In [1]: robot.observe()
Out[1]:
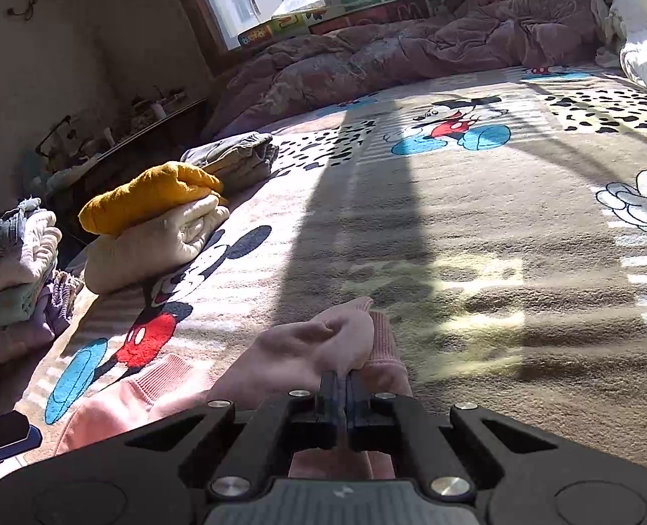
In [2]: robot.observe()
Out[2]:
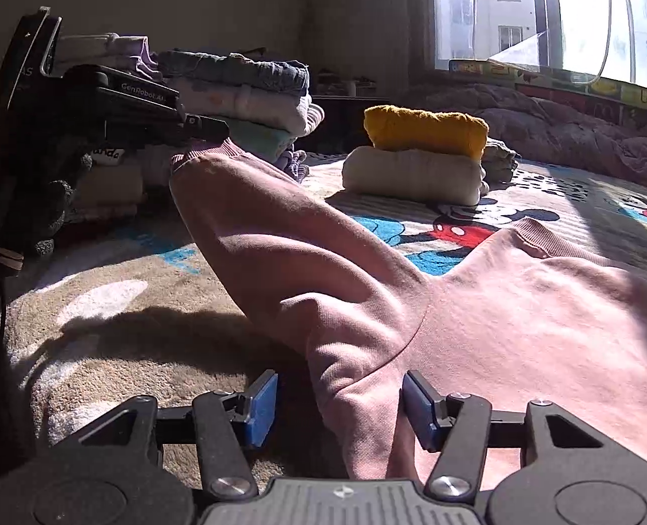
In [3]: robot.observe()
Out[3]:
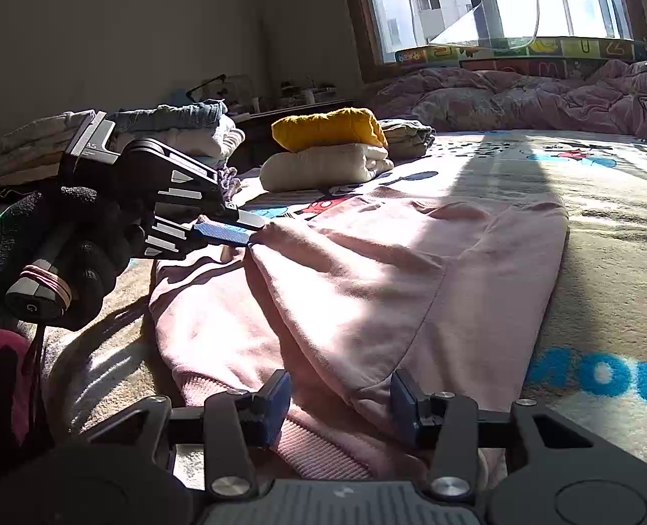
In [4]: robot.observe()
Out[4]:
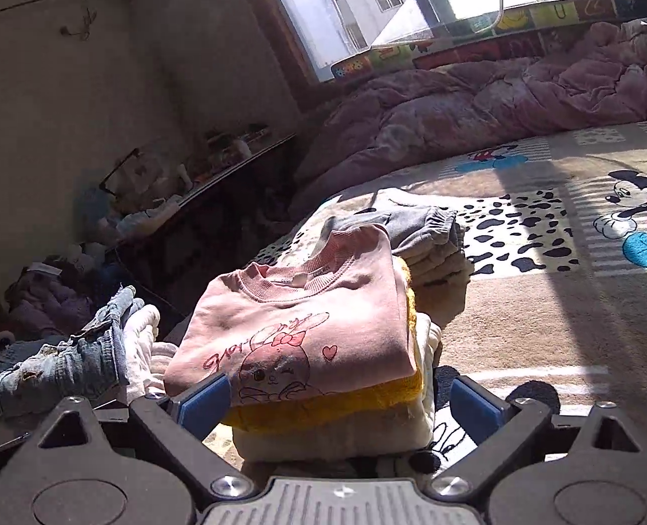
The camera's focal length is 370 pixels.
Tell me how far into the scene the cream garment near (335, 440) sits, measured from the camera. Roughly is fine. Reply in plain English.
The z-distance from the camera to the cream garment near (335, 440) is 12 inches.

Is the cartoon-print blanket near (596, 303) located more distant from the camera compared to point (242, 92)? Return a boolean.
false

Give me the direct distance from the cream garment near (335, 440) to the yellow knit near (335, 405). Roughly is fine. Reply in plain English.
Going straight from the cream garment near (335, 440) to the yellow knit near (335, 405) covers 3 inches.

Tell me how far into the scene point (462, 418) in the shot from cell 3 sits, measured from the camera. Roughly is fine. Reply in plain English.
Point (462, 418) in the shot from cell 3 lies at roughly 3 inches from the camera.

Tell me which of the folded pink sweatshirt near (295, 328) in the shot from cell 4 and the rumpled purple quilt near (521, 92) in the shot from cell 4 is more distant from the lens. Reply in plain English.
Checking the folded pink sweatshirt near (295, 328) in the shot from cell 4 against the rumpled purple quilt near (521, 92) in the shot from cell 4, the farther from the camera turns out to be the rumpled purple quilt.

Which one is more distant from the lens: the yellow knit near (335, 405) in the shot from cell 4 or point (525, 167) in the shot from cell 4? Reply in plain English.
As for the yellow knit near (335, 405) in the shot from cell 4 and point (525, 167) in the shot from cell 4, the farther away is point (525, 167) in the shot from cell 4.

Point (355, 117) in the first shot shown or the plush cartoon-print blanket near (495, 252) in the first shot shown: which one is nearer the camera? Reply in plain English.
In the comparison between point (355, 117) in the first shot shown and the plush cartoon-print blanket near (495, 252) in the first shot shown, the closer to the camera is the plush cartoon-print blanket near (495, 252) in the first shot shown.

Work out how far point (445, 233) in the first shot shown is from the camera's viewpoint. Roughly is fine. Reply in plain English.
The camera's distance to point (445, 233) in the first shot shown comes out to 12 inches.

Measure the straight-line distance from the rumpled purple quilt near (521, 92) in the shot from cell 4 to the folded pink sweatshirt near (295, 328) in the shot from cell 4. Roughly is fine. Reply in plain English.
The folded pink sweatshirt near (295, 328) in the shot from cell 4 lies at a distance from the rumpled purple quilt near (521, 92) in the shot from cell 4 of about 43 inches.

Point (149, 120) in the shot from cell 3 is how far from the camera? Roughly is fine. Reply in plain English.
As far as I can tell, point (149, 120) in the shot from cell 3 is 23 inches from the camera.

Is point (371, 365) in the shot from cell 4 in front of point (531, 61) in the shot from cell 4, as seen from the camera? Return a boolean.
true

